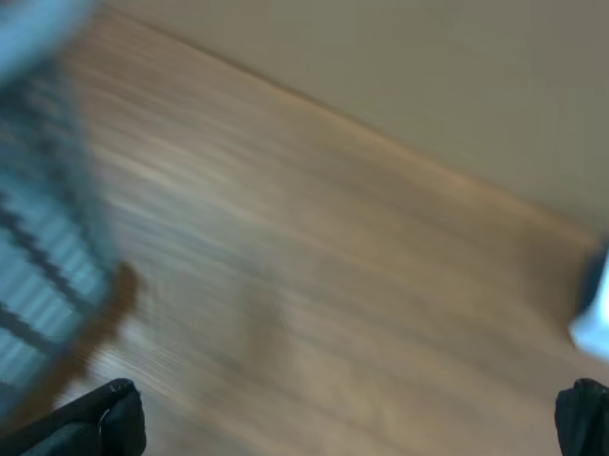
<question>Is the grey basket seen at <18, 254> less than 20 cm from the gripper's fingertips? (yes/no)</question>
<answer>no</answer>
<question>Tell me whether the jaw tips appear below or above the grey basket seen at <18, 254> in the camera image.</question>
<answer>below</answer>
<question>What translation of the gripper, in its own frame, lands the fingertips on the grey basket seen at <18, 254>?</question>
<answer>left: 19.3 cm; down: 4.2 cm; forward: 15.2 cm</answer>
